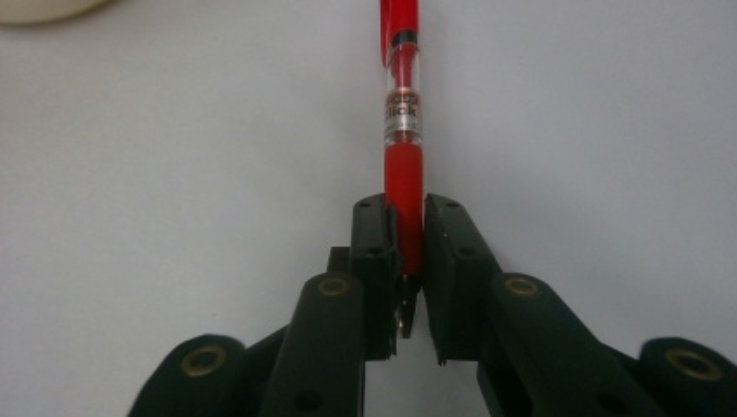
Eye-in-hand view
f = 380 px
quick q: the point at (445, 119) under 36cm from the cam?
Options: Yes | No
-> Yes
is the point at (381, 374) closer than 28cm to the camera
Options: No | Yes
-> Yes
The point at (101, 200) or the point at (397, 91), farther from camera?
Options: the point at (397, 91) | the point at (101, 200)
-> the point at (101, 200)
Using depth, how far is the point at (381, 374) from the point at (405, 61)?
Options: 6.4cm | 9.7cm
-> 9.7cm
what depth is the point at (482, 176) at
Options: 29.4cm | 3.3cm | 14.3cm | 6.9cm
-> 14.3cm
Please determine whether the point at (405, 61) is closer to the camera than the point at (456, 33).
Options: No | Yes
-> Yes
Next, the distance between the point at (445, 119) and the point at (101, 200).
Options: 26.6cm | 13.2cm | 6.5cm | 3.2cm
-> 13.2cm
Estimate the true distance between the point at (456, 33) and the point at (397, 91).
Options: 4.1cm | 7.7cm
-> 7.7cm
